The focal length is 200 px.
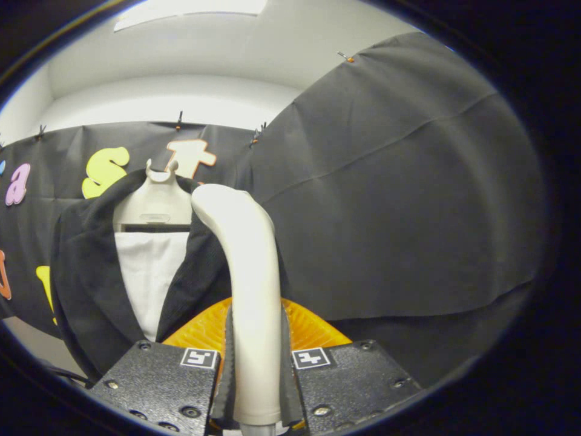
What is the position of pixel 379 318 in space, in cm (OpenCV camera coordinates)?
(18.0, 21.4, 29.5)

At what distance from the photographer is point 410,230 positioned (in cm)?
28.3

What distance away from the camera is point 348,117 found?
0.380 metres

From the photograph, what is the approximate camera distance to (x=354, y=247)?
36.1 cm

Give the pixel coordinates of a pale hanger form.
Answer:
(155, 206)

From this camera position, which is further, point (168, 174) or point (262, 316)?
point (168, 174)

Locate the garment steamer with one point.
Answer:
(246, 273)

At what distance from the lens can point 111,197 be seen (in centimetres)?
19.8

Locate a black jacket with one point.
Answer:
(89, 284)

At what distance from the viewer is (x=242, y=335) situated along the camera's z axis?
0.086 meters

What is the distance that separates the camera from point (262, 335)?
0.087 metres

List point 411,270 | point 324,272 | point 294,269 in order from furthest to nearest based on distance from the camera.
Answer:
1. point 294,269
2. point 324,272
3. point 411,270

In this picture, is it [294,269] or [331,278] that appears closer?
[331,278]

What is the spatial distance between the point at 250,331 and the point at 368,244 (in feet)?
0.998

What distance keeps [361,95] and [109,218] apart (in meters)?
0.560

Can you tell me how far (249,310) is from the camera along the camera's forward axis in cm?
9.7

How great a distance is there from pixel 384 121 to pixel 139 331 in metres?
0.558

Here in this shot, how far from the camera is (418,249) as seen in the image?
26.7 cm

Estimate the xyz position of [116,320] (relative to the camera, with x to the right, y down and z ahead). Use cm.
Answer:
(-19.6, 14.1, 12.3)

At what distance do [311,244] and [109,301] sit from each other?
0.406 metres
